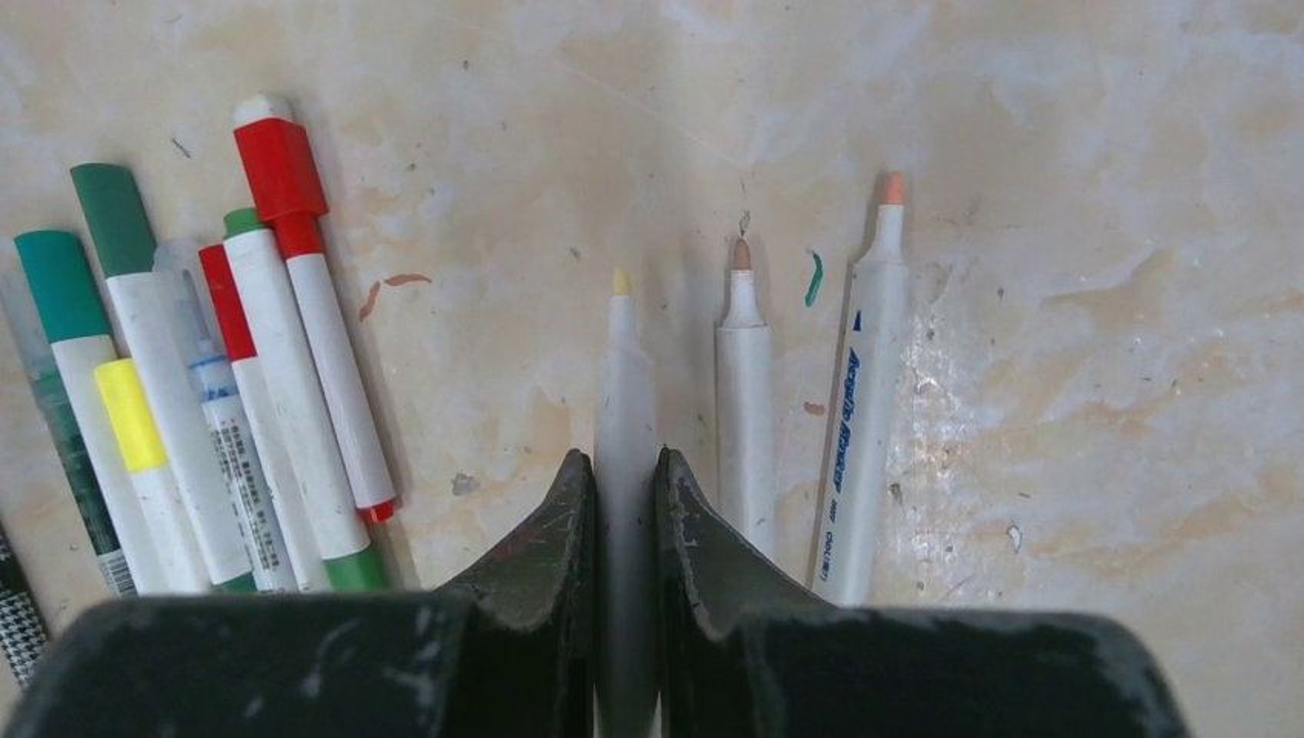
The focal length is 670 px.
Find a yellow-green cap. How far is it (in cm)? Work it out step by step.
Location: (116, 375)
Edges: (111, 361), (149, 468)
Span in pixels = √((149 − 111)² + (468 − 361)²) = 114 px
Physical span ≈ 3.1 cm
Distance from the camera = focal length × physical span / span in pixels = 670 × 3.1 / 114 = 18.2 cm
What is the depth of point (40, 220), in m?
0.186
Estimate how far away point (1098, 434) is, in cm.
15.4
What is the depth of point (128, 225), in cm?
17.6
